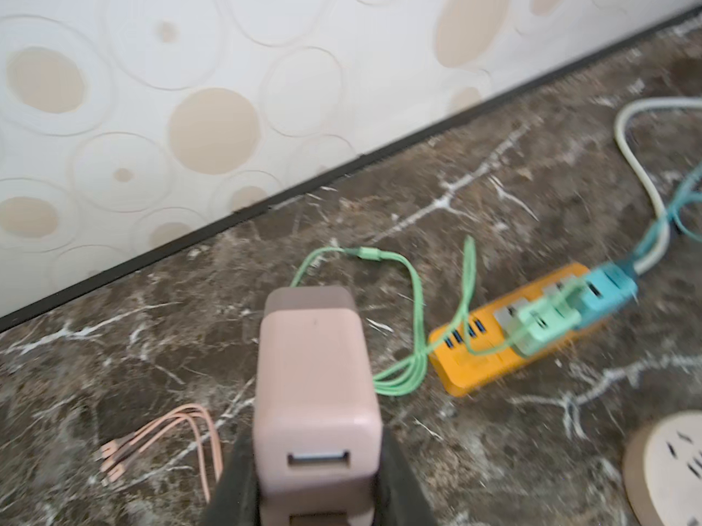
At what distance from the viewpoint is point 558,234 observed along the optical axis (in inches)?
16.09

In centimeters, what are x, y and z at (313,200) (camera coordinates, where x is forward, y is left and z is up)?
(46.1, 5.0, 7.5)

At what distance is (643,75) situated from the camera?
50.5 centimetres

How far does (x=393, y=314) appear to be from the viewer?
1.254 feet

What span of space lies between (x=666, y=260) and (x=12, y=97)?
0.622 meters

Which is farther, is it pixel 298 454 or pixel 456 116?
pixel 456 116

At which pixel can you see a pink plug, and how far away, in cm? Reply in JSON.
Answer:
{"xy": [315, 393], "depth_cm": 7.4}

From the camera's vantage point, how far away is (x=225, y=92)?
371 millimetres

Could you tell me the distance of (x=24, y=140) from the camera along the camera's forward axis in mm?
313

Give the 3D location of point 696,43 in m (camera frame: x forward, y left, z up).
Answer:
(0.524, -0.461, 0.278)

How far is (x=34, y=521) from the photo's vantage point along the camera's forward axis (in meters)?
0.318

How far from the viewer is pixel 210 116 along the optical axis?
0.382 m

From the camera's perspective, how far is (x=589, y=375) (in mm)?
342

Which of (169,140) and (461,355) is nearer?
(461,355)

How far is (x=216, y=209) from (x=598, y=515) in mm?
469

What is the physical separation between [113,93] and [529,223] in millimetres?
445

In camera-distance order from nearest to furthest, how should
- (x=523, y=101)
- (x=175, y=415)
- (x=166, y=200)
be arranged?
(x=175, y=415) → (x=166, y=200) → (x=523, y=101)

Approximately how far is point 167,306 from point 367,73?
0.351m
